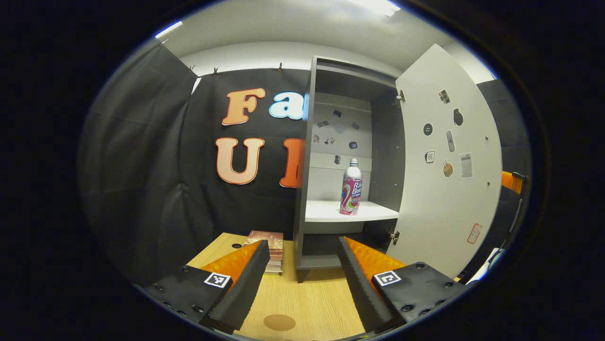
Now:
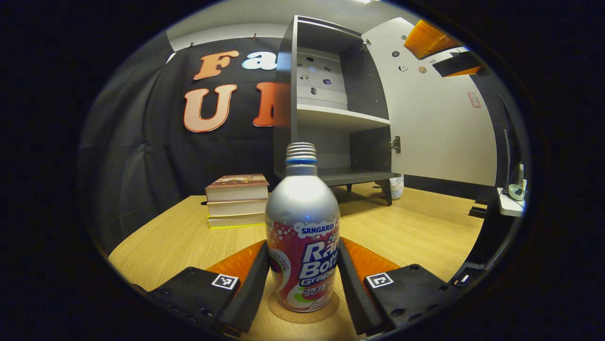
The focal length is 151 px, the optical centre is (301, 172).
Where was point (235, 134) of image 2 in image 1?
[263, 190]
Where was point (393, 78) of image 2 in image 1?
[415, 169]
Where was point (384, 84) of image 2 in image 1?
[406, 170]
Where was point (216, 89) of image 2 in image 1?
[245, 141]
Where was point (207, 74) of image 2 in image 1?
[235, 120]
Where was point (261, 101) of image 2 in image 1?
[287, 160]
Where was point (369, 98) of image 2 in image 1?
[390, 178]
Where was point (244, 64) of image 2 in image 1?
[271, 110]
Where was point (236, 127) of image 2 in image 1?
[264, 184]
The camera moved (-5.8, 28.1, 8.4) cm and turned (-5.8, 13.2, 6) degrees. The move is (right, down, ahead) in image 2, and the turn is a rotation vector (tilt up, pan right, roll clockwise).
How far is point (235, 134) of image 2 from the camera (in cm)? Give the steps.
Match in image 1: (263, 190)
Lens distortion: too large to triangulate
Depth by eye ≈ 67.5 cm
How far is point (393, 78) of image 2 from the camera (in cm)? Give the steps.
Match in image 1: (415, 169)
Lens distortion: too large to triangulate
Depth by eye ≈ 35.6 cm
